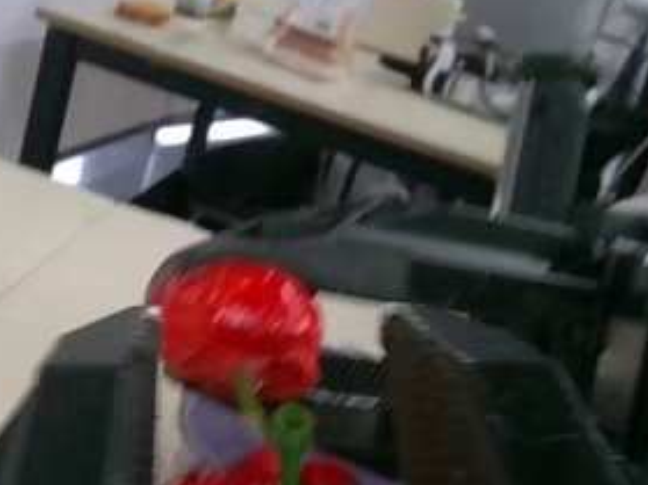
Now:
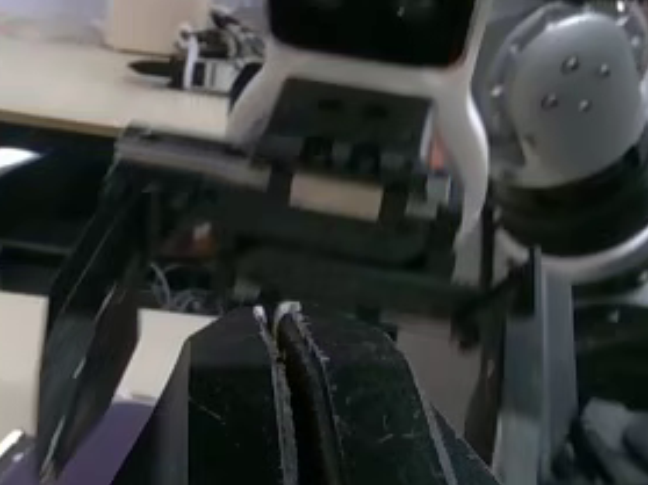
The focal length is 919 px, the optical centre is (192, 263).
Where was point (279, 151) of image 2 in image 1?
moved
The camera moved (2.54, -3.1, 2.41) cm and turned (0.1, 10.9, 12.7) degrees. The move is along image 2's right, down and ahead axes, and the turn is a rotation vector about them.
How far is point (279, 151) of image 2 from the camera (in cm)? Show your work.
Match in image 1: it moved, so can't triangulate
Depth: about 18.3 cm
